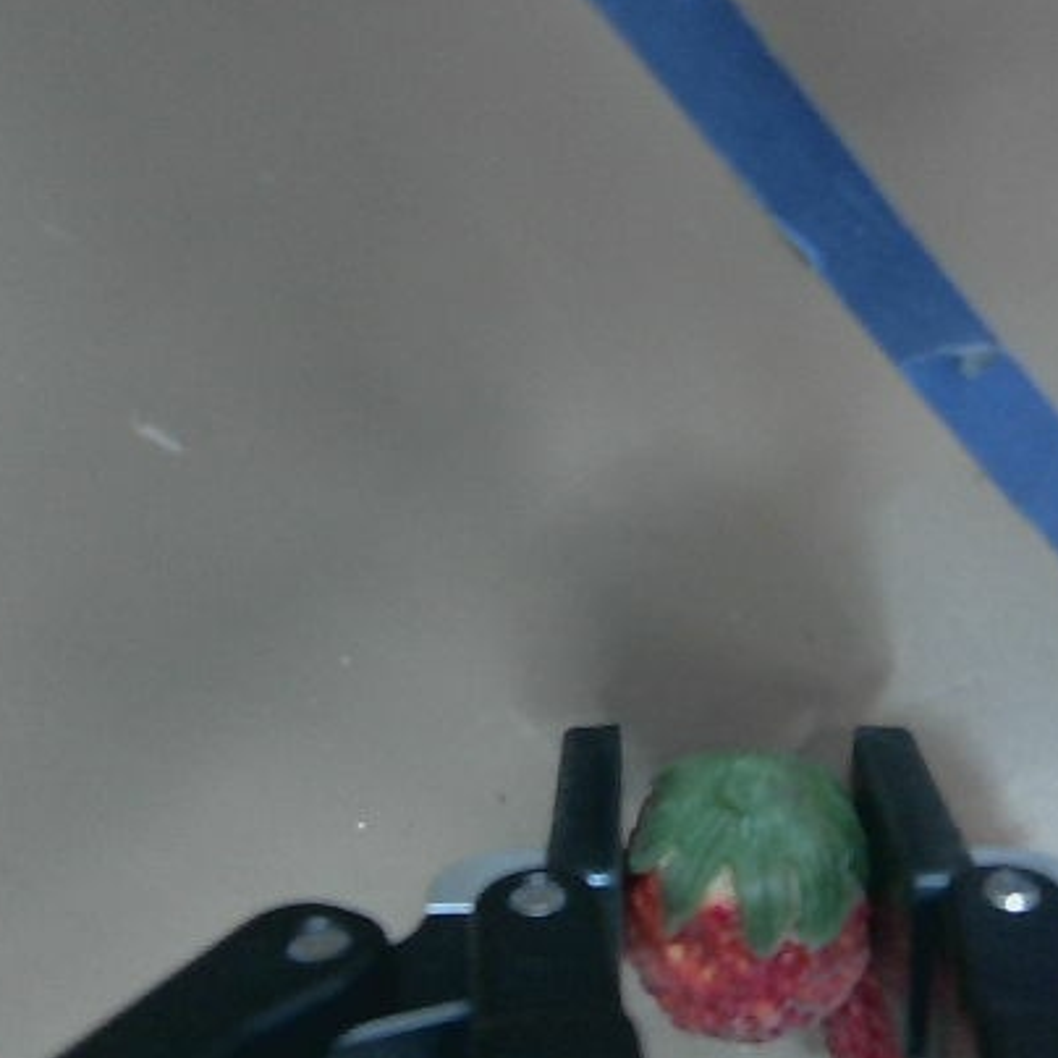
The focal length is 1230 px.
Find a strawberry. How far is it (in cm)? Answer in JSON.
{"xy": [745, 891], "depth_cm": 13.1}
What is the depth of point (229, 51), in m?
0.113
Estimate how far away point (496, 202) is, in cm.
11.9
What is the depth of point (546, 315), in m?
0.125
